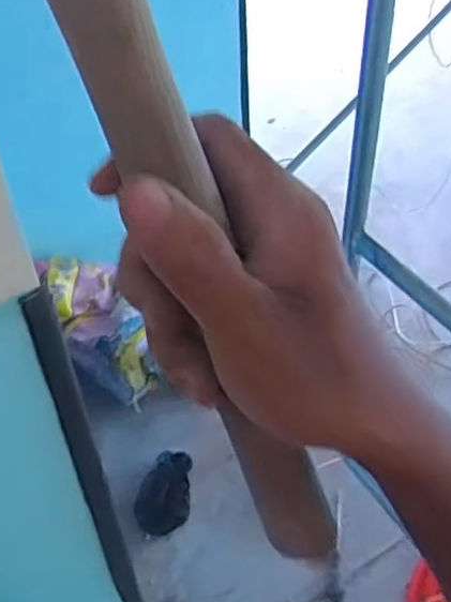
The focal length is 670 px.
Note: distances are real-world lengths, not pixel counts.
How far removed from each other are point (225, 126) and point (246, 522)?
1374mm

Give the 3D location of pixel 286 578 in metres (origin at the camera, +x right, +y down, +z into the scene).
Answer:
(0.118, 0.555, 1.453)

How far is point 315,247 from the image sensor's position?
0.693ft

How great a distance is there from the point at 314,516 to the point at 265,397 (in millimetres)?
97

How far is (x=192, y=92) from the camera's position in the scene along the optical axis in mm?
1864

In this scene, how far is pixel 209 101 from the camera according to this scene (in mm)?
1866

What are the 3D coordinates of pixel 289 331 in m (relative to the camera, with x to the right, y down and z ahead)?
(0.019, 0.008, 0.209)

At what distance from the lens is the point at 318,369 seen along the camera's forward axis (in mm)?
213

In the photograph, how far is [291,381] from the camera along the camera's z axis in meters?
0.21

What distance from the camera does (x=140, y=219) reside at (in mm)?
200

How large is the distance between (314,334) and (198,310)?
3.6 centimetres

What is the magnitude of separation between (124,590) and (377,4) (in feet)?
2.78

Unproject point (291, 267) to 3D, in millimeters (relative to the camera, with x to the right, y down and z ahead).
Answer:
(20, -11, 210)

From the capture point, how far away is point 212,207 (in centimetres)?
21.3

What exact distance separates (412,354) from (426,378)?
0.07 meters

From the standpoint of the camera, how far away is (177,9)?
1725mm

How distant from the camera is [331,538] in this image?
297 millimetres
